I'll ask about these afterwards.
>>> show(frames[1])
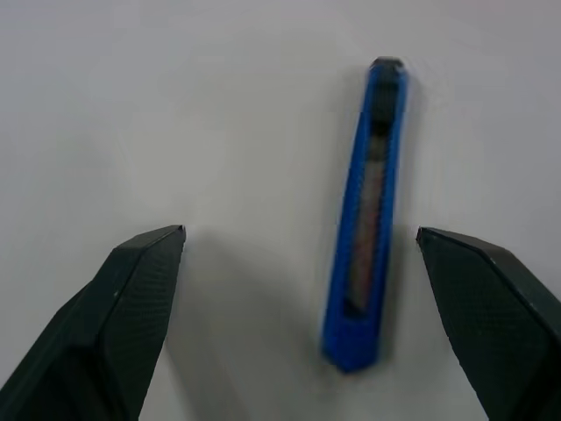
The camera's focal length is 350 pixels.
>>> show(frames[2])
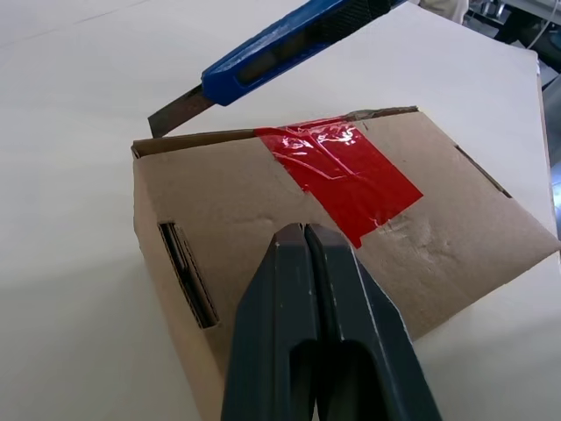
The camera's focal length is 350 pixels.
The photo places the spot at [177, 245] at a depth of 9.7 centimeters.
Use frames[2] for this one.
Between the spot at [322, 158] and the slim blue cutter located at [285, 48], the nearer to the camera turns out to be the slim blue cutter located at [285, 48].
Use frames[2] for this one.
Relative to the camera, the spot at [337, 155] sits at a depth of 14.1 centimeters.
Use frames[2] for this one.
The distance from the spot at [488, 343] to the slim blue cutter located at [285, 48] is 15.6 centimeters.
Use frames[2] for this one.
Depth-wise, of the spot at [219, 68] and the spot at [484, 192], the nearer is the spot at [219, 68].
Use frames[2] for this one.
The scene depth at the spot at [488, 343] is 15.8 centimeters.
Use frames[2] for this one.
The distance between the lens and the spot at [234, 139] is 13.1 centimeters.
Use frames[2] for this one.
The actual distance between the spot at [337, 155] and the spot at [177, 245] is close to 7.6 centimeters.
